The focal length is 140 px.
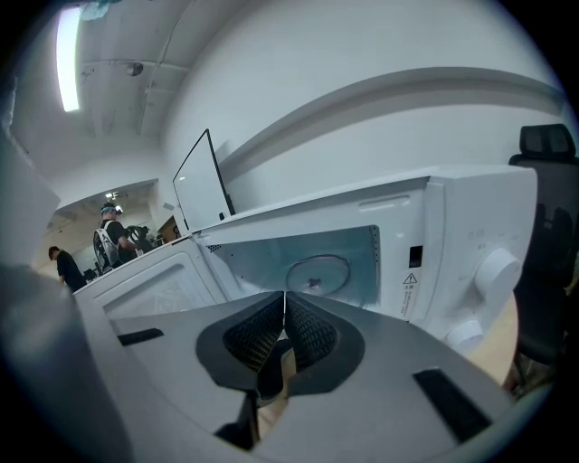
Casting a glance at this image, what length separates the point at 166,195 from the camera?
2.205 m

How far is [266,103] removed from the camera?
68.1 cm

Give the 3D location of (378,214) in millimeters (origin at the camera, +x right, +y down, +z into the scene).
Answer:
(70, -11, 97)

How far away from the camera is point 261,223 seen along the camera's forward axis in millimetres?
151

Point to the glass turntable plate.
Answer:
(317, 272)

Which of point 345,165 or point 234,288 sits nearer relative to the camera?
point 234,288

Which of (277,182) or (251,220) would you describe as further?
(277,182)

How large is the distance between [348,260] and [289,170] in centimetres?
78.6

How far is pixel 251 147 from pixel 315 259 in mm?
1010

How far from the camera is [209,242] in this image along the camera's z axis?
224mm

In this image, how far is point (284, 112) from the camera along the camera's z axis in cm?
65.7

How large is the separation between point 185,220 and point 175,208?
87.5cm

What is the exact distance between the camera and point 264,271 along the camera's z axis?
0.392 meters

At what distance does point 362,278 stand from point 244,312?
0.278 metres

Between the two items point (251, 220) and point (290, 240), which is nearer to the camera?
point (251, 220)

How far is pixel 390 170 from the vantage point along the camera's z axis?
60.6 cm

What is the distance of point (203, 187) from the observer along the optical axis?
3.523ft

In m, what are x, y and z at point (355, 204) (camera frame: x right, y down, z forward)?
(0.052, -0.020, 0.102)
